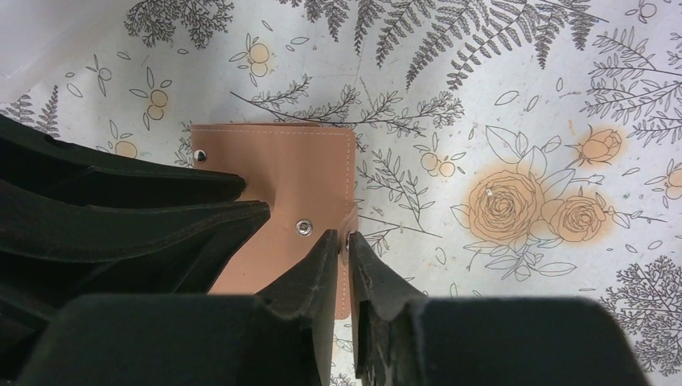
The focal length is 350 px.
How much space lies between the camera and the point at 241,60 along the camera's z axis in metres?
0.180

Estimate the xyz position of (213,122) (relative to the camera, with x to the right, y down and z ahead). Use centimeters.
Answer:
(-7.1, -4.0, 18.9)

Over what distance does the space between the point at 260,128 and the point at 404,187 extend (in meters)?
0.082

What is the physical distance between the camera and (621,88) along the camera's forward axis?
0.562 feet

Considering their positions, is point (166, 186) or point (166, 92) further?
point (166, 92)

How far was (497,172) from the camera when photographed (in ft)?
0.607

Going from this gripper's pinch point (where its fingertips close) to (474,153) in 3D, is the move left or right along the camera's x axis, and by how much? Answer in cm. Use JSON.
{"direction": "right", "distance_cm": 7.0}

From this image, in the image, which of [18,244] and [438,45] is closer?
[18,244]

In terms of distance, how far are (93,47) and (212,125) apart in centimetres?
7.9

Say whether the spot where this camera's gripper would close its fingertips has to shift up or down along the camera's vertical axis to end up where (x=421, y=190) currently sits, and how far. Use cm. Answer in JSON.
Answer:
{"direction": "up", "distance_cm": 2.2}

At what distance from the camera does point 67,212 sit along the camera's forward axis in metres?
0.087

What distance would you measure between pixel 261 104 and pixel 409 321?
0.167 m

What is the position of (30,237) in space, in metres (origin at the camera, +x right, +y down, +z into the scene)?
(-0.063, 0.008, 0.069)

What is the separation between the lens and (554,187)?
18.5cm

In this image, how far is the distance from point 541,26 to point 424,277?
14.3cm

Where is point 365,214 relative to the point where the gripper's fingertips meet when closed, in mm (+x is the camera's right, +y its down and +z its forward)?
(13, -9, 46)

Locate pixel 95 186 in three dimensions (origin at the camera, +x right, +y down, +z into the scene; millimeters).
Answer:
(-87, -4, 120)

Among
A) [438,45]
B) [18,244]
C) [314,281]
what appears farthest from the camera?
[438,45]

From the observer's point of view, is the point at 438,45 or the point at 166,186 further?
the point at 438,45

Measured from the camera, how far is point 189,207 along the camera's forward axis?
130 millimetres

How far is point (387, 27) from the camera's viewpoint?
172 mm

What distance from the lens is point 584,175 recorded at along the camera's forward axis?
0.182 metres

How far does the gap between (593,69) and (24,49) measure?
0.294 metres

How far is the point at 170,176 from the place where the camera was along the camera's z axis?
0.466 feet

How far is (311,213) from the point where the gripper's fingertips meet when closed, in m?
0.038

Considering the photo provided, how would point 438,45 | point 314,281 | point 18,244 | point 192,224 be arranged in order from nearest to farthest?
point 18,244
point 314,281
point 192,224
point 438,45
